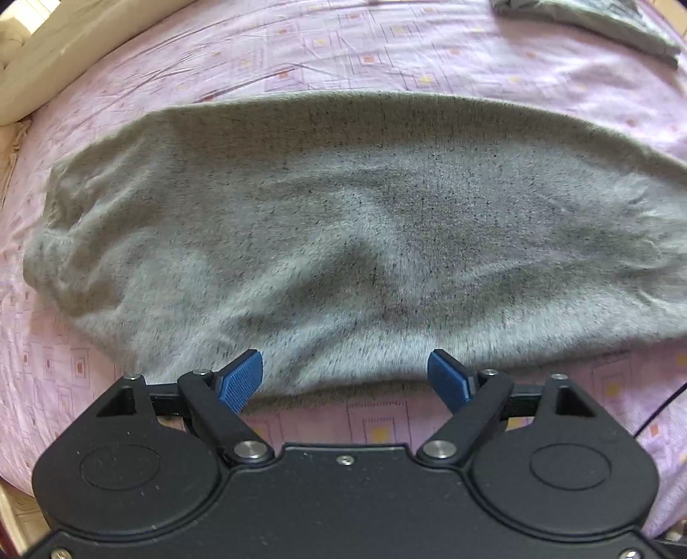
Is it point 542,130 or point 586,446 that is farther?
point 542,130

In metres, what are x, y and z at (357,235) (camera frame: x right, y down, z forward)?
(0.006, -0.028, 0.189)

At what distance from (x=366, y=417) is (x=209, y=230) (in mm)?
162

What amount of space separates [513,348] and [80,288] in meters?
0.326

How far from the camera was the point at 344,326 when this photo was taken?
17.7 cm

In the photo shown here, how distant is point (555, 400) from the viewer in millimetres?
72

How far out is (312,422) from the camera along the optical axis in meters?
0.175

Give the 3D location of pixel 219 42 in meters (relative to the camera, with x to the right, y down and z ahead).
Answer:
(-0.154, -0.289, 0.278)

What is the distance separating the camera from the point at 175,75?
0.278 m

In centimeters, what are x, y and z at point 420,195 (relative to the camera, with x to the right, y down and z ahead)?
(4.5, -5.4, 18.9)

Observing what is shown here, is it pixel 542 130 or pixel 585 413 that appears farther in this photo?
pixel 542 130

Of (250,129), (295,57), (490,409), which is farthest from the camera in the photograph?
(295,57)

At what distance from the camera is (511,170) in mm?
181

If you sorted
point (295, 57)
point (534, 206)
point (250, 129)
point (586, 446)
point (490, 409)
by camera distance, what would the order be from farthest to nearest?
point (295, 57) → point (250, 129) → point (534, 206) → point (490, 409) → point (586, 446)

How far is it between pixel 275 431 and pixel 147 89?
1.338ft

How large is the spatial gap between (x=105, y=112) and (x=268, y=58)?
0.267 meters

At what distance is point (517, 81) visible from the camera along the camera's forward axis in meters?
0.198

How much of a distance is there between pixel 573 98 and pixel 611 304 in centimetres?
17.8

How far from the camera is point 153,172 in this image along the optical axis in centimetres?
20.9

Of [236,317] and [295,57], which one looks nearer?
[236,317]

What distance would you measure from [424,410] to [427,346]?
37mm

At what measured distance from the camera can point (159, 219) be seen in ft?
0.697

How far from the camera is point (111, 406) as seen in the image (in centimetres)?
7.0
